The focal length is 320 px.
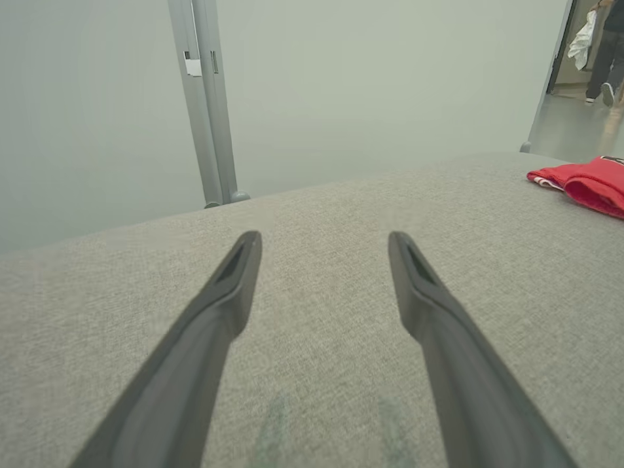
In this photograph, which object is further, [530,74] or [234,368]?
[530,74]

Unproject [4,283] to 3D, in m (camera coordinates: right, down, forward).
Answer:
(-0.214, 0.034, 0.217)

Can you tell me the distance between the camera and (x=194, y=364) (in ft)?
0.215

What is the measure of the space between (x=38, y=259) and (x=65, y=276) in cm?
4.9

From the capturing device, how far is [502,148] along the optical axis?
98.6cm

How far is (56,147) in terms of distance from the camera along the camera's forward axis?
1.579ft

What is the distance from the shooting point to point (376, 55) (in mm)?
661

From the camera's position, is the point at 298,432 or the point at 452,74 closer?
the point at 298,432

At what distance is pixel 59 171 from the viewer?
1.632ft

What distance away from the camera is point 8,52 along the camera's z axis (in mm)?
405

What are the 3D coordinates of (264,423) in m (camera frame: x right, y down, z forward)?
(-0.020, 0.079, 0.134)

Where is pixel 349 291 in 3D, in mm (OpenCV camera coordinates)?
(24, 36, 202)

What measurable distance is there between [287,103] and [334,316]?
54.1cm

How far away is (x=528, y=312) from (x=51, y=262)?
1.097ft

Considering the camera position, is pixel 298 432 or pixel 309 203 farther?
pixel 309 203

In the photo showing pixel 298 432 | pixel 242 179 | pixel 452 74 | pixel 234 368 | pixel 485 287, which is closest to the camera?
pixel 298 432

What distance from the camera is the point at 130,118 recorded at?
0.509m

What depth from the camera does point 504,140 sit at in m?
0.974

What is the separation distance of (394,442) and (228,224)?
0.217m

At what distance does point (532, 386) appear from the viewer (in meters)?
0.148

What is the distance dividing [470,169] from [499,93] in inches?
24.49

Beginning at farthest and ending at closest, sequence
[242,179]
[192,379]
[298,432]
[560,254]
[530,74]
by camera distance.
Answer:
[530,74] > [242,179] > [560,254] > [298,432] > [192,379]

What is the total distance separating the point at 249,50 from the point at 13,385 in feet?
1.863
